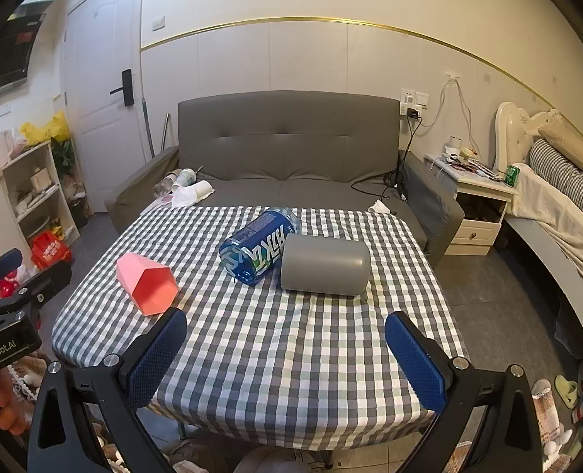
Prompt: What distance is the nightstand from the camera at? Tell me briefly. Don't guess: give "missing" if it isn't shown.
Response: Around 1146 millimeters.

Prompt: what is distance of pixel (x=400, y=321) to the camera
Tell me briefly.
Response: Roughly 93 millimeters.

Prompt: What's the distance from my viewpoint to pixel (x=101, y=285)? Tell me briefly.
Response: 291 millimeters, roughly.

